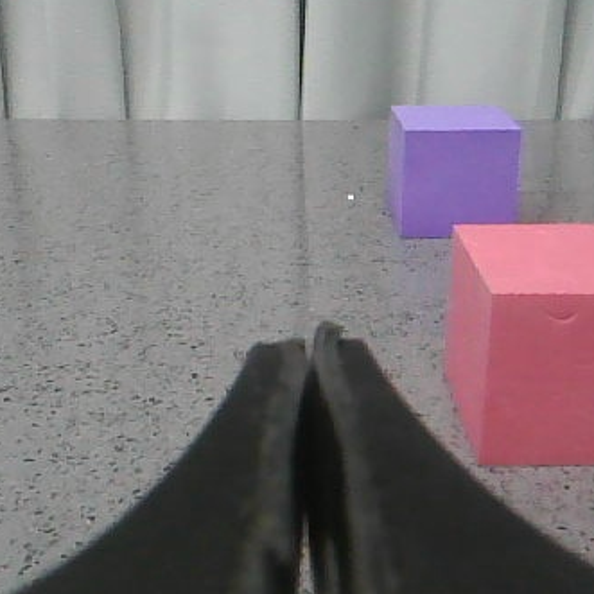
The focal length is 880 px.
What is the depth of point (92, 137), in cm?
66.5
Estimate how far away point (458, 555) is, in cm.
6.4
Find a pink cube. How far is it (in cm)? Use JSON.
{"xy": [566, 323], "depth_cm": 27.1}
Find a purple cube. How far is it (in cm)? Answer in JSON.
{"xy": [454, 155], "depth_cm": 45.9}
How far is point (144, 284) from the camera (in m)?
0.417
